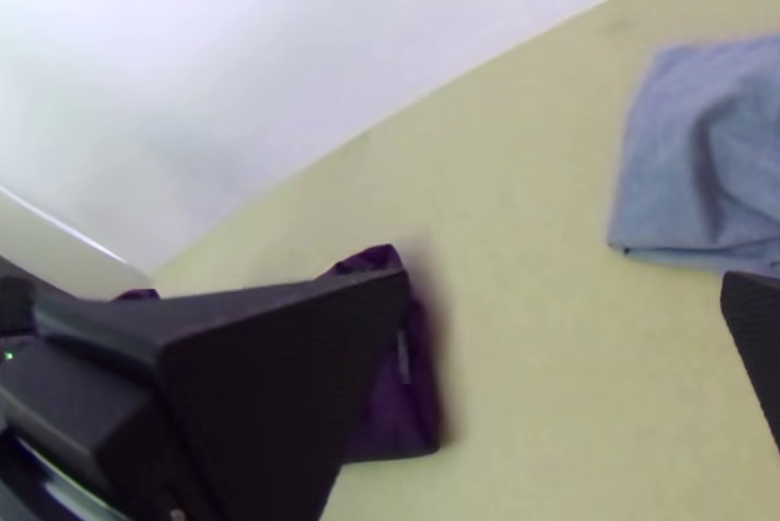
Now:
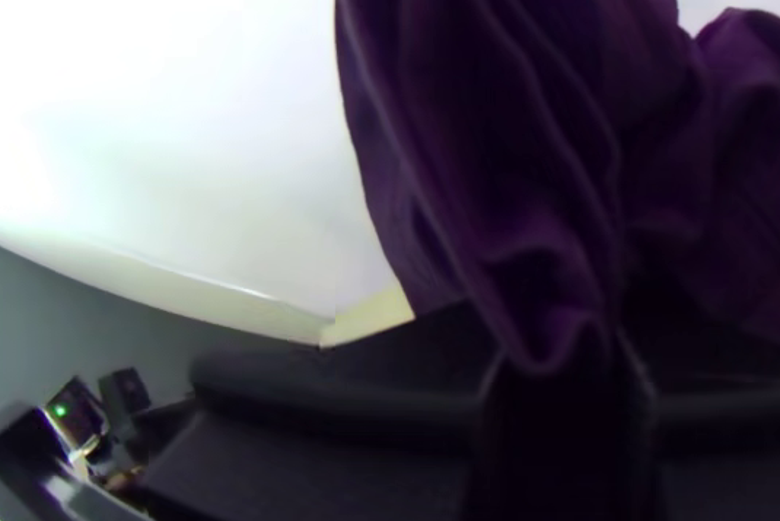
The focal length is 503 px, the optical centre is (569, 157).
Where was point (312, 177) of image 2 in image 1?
[171, 92]
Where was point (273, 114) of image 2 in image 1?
[154, 12]
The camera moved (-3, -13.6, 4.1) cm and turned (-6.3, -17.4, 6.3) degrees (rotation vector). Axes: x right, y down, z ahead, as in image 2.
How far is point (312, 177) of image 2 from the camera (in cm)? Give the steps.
Same point in image 1: (171, 92)
Lens distortion: too large to triangulate
Depth ≈ 64.2 cm
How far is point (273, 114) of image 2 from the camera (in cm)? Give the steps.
Same point in image 1: (154, 12)
Lens distortion: too large to triangulate
Depth ≈ 52.0 cm
